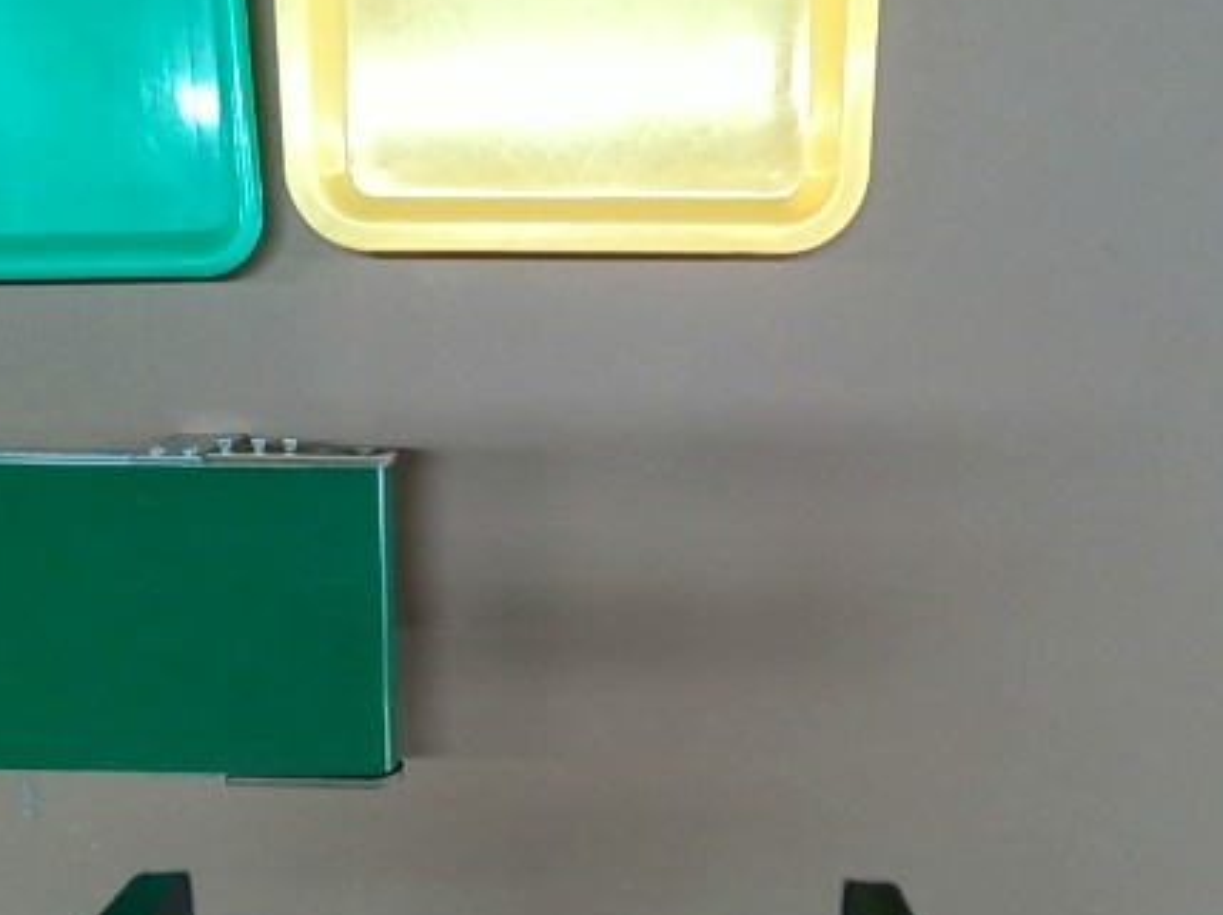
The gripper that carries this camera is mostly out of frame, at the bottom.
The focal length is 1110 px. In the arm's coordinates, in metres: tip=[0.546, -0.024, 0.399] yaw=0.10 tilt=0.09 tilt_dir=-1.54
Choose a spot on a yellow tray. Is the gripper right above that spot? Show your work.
Yellow tray: at (571, 32)
Where the gripper would land: (574, 466)
Error right in the picture ≈ 0.002 m
Error up in the picture ≈ 0.205 m
Picture right, in the arm's axes = (cos(yaw), sin(yaw)) = (cos(0.10), sin(0.10)) = (0.995, 0.100)
Picture up, in the arm's axes = (-sin(yaw), cos(yaw)) = (-0.100, 0.995)
Move = error right × picture right + error up × picture up = 0.002 × (0.995, 0.100) + 0.205 × (-0.100, 0.995) = (-0.019, 0.204) m
Goal = tip + move = (0.546, -0.024) + (-0.019, 0.204) = (0.527, 0.180) m
Length of the move = √((-0.019)² + 0.204²) = 0.205 m
Lined up (within 0.02 m)? 0.205 ≥ 0.02, so no
